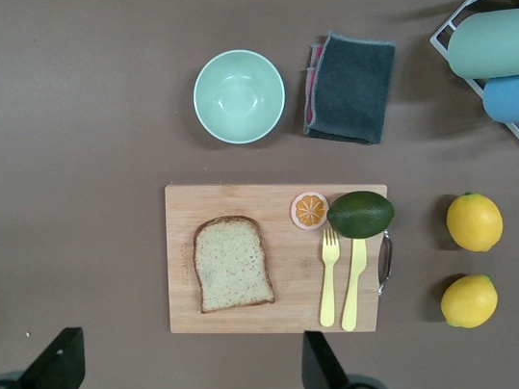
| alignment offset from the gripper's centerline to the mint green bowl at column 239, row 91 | right: 0.040 m, then up: 0.174 m |
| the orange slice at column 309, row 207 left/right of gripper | right |
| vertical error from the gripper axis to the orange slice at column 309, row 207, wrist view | up: 0.009 m |
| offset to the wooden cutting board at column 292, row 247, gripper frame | right: 0.123 m, then down: 0.054 m, then forward: 0.397 m |
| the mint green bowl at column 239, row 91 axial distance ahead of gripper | 0.384 m |
